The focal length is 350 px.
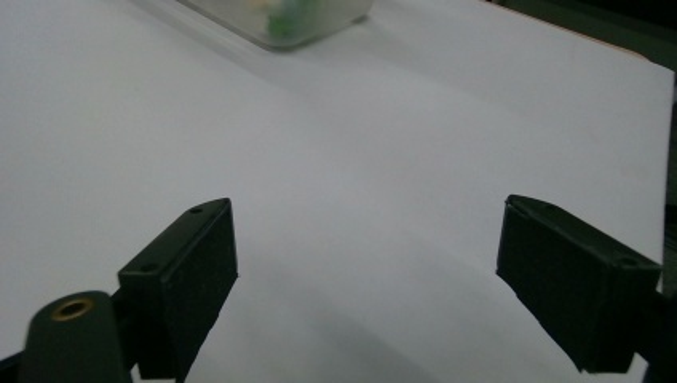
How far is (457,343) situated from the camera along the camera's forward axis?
138mm

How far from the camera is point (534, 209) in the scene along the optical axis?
0.281ft

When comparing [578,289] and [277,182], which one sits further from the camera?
[277,182]

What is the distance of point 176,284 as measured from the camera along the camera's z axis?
0.066m

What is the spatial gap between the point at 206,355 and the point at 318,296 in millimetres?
46

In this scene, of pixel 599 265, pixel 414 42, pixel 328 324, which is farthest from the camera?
pixel 414 42

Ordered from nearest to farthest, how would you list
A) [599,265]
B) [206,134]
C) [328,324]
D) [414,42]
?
[599,265] < [328,324] < [206,134] < [414,42]

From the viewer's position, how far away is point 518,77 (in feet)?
0.950

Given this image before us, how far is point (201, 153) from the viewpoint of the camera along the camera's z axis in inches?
7.39

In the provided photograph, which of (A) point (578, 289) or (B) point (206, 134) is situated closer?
(A) point (578, 289)

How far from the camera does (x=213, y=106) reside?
21.6 cm

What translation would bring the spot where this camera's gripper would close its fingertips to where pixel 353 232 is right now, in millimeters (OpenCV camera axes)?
(-1, 13, 54)

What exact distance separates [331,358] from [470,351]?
0.055 meters

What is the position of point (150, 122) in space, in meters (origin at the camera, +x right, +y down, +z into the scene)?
(-0.108, -0.040, 0.200)

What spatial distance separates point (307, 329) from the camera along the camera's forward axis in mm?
134

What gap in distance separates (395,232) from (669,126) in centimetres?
25.7

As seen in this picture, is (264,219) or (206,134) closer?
(264,219)

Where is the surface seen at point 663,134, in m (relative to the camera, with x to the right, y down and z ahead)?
(0.243, -0.042, 0.258)

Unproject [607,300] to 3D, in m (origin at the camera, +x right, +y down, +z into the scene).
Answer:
(0.051, 0.021, 0.065)

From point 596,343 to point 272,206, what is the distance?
0.134 metres

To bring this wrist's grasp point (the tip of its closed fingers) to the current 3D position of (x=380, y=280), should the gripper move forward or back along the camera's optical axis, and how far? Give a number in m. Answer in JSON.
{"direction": "forward", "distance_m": 0.039}

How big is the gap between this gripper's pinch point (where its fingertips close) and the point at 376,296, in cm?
5.2

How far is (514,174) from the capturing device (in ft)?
0.683

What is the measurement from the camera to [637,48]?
1.338 meters

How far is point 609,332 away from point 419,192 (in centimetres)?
12.6

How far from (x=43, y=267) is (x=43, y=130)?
0.090m

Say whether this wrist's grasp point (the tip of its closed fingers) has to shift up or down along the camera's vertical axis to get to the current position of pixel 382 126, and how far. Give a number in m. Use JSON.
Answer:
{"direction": "up", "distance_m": 0.048}
